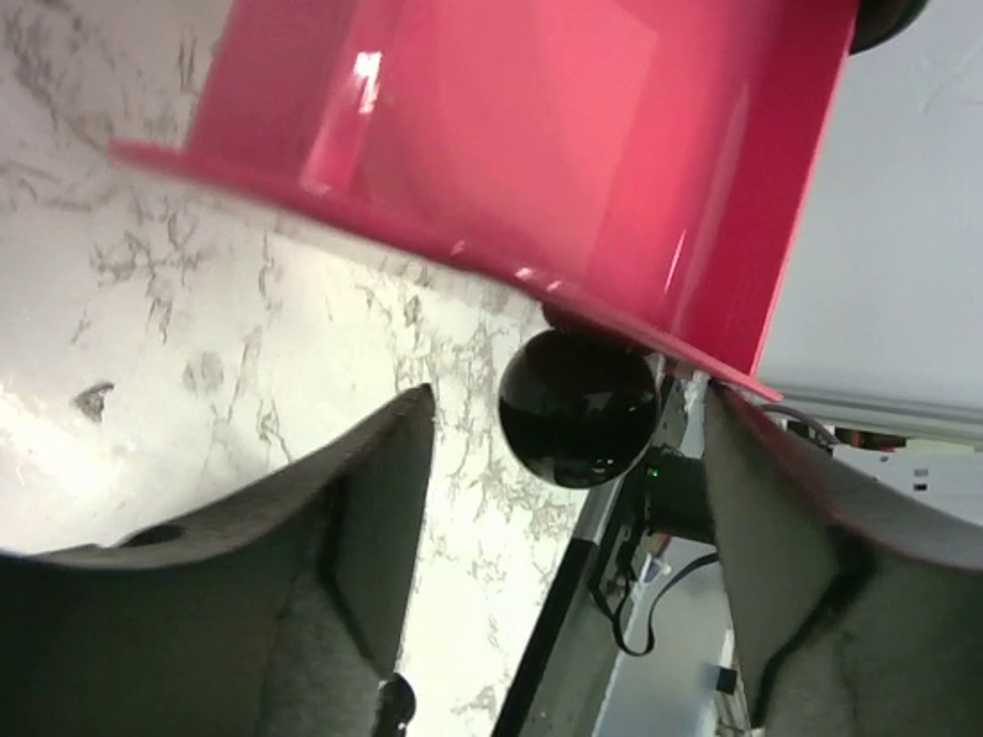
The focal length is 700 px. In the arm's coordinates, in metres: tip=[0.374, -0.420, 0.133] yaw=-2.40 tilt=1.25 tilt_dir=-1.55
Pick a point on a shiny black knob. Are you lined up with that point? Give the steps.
Shiny black knob: pixel (578, 401)
Where the gripper would land if lowered vertically: (201, 359)
Offset right in the image ≈ 0.009 m
Offset up in the image ≈ -0.003 m
Image right, in the arm's axes = (cos(yaw), sin(yaw)) = (cos(-2.40), sin(-2.40)) = (-0.737, -0.675)
Image up, in the arm's axes = (-sin(yaw), cos(yaw)) = (0.675, -0.737)
Move = offset right × image right + offset up × image up = 0.009 × (-0.737, -0.675) + (-0.003) × (0.675, -0.737) = (-0.009, -0.004) m
Target = tip + move = (0.374, -0.420) + (-0.009, -0.004) = (0.365, -0.424) m
Length of the move = √((-0.009)² + (-0.004)²) = 0.010 m
Lined up (within 0.02 m)? 0.010 < 0.02, so yes
